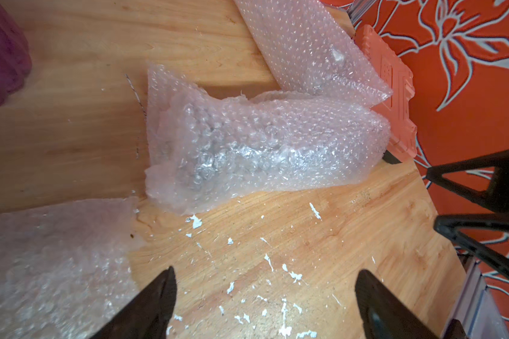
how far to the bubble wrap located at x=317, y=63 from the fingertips 0.257 metres.
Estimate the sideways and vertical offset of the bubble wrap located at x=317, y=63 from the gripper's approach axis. 0.066 metres right, then 0.080 metres up.
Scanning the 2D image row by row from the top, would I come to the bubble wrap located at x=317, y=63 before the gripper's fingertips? Yes.
